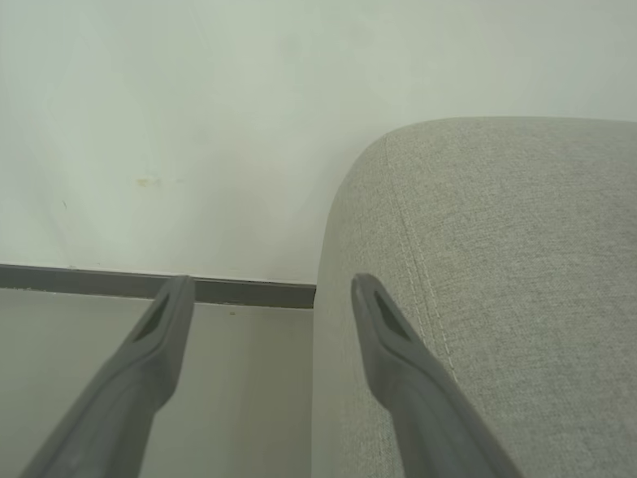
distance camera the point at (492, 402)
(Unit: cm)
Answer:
14.7 cm
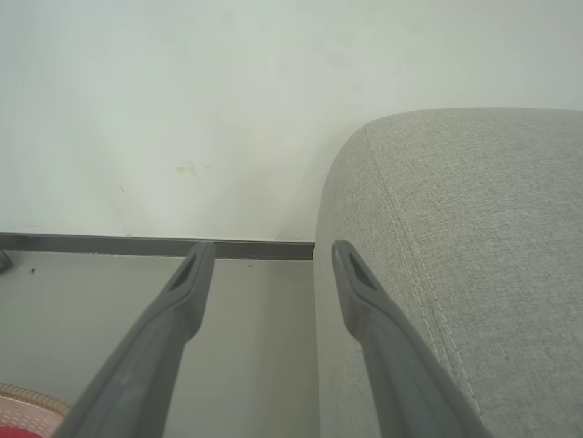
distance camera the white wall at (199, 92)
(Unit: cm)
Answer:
43.4 cm
